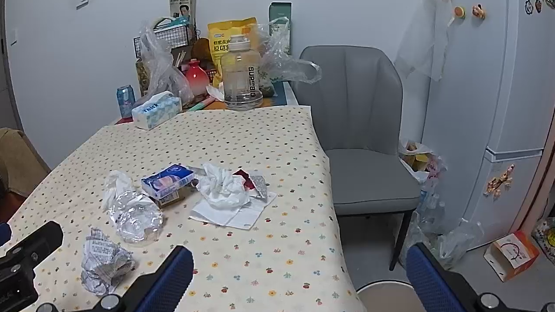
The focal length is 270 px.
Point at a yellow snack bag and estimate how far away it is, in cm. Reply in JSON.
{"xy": [219, 30], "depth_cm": 88.1}
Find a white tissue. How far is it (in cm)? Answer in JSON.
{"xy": [222, 188], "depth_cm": 37.8}
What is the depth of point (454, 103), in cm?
105.4
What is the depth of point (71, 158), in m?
0.55
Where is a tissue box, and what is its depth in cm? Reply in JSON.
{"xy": [161, 107], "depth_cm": 69.2}
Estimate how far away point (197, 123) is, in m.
0.69
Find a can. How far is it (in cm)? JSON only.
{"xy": [124, 93], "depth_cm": 75.8}
